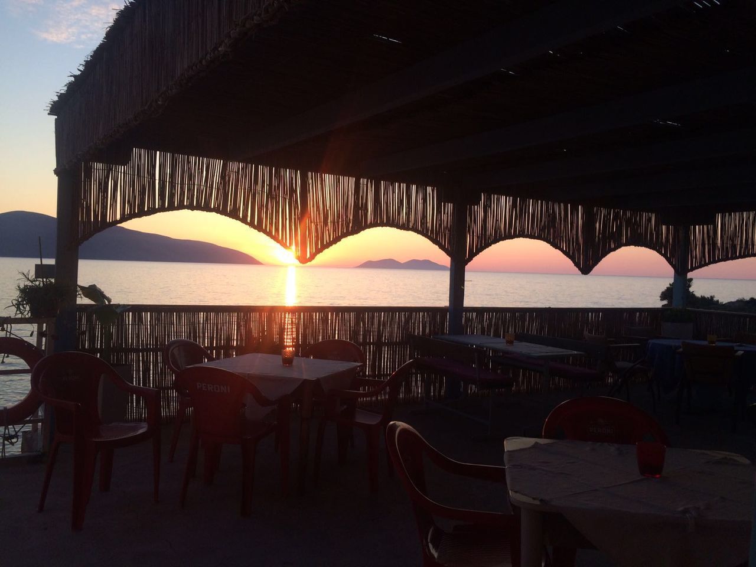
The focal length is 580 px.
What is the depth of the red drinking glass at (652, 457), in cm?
211.5
